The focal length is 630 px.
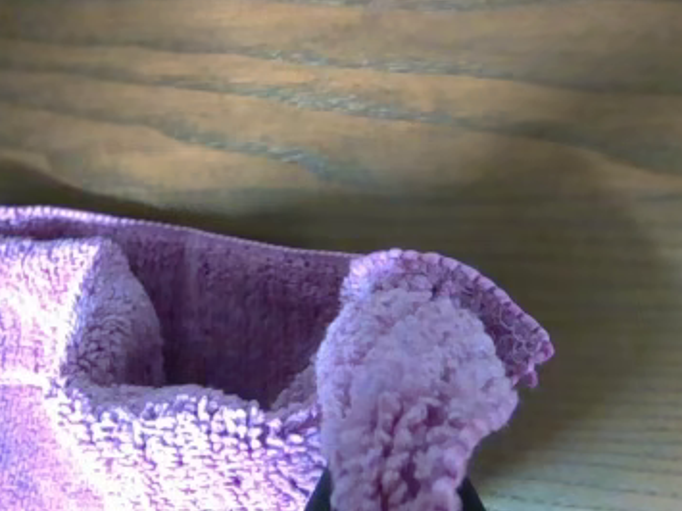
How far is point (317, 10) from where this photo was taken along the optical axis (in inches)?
7.29

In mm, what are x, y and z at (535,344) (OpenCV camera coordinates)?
(41, 19, 128)

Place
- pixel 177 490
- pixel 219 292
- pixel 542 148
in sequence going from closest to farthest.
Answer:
pixel 177 490 → pixel 542 148 → pixel 219 292

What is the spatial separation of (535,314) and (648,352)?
32mm

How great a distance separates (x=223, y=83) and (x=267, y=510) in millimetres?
126

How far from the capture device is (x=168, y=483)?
145 mm

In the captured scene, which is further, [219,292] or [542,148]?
[219,292]

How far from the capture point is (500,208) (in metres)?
0.173

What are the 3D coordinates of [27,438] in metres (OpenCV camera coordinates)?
(-0.099, 0.058, 0.206)

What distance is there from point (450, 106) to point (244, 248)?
73 mm

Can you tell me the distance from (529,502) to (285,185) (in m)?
0.117

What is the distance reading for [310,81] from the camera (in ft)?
0.615

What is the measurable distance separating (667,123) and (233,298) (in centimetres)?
13.1

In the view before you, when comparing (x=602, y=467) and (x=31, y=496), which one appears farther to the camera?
(x=31, y=496)

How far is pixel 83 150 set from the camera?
212 mm

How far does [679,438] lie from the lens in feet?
0.533

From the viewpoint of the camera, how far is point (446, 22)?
0.572 feet

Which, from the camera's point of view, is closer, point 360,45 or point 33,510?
point 360,45

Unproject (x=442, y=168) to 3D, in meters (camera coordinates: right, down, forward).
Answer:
(0.029, -0.025, 0.177)

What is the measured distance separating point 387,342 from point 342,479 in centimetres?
2.5

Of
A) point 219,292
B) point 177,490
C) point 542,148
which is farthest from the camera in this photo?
point 219,292

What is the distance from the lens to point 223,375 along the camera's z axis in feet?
0.627

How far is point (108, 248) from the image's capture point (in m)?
0.191
